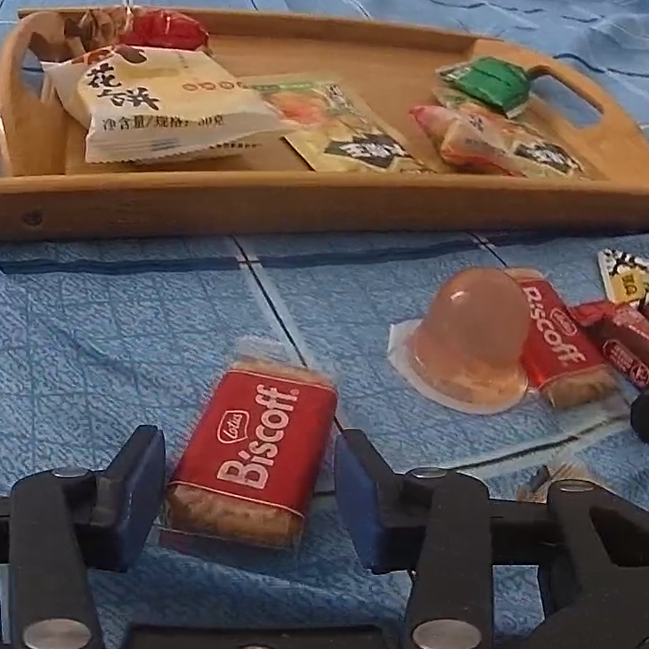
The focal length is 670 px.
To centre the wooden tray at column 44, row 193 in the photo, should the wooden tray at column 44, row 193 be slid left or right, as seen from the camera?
Right.
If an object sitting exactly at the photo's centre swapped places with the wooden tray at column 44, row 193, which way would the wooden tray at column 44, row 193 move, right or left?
Right.
